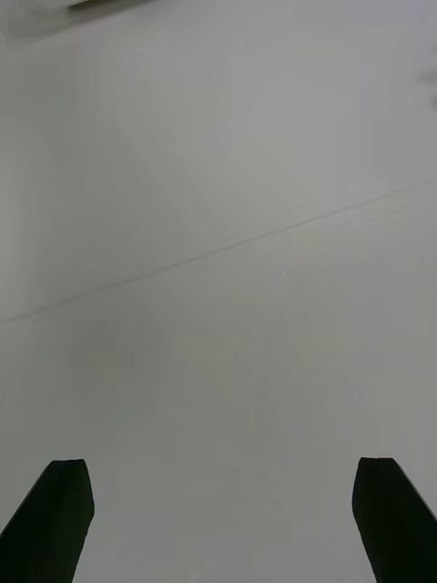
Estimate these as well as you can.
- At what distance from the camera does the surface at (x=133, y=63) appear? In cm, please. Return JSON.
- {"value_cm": 46.5}
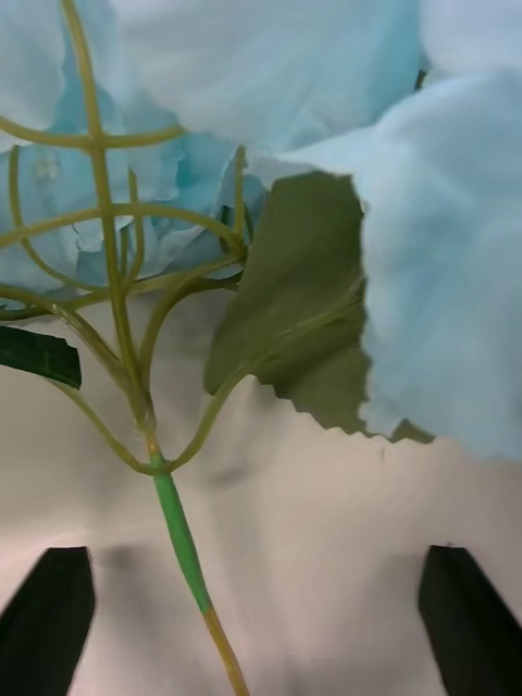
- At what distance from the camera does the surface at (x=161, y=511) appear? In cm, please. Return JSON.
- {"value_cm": 11.5}
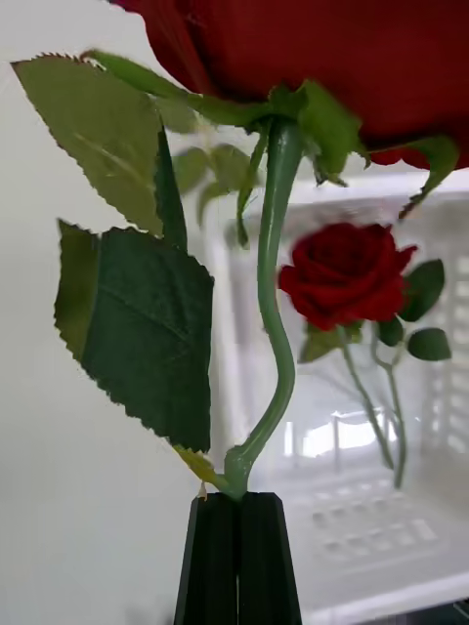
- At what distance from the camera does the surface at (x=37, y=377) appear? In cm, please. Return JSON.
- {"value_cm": 36.2}
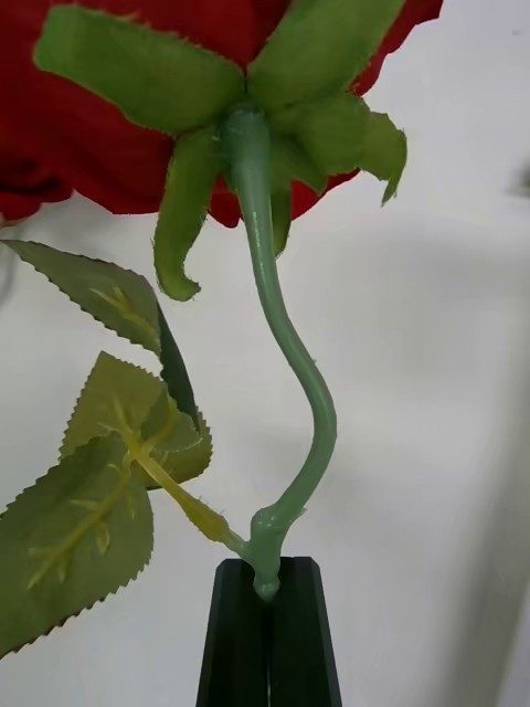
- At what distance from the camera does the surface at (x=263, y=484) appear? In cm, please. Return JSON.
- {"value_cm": 24.5}
